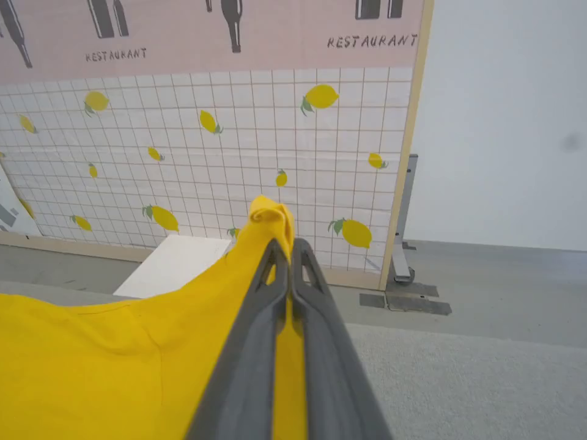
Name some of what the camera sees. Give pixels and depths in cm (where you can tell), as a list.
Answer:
- plain white wall (547, 121): 77.1 cm
- garment (270, 214)

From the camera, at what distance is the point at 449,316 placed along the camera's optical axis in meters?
0.85

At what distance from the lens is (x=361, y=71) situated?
625mm

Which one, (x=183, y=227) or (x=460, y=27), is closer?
(x=460, y=27)

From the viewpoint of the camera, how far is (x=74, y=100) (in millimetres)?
768

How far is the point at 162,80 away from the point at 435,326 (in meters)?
0.93

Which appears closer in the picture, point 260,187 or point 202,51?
point 202,51

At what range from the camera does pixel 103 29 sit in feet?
2.17

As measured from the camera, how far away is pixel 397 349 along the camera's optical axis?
356 millimetres

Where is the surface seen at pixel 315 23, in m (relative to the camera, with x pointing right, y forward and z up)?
(0.044, 0.596, 0.392)

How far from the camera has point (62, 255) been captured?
1111 mm

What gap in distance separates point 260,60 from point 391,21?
0.27 m

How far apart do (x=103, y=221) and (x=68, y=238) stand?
210 millimetres

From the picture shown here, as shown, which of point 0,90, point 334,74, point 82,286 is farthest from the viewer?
point 82,286

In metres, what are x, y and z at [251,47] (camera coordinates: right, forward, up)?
(-0.089, 0.638, 0.371)

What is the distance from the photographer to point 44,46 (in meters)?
0.70

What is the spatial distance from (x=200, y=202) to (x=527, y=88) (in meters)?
0.90

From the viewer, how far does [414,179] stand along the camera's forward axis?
2.991ft
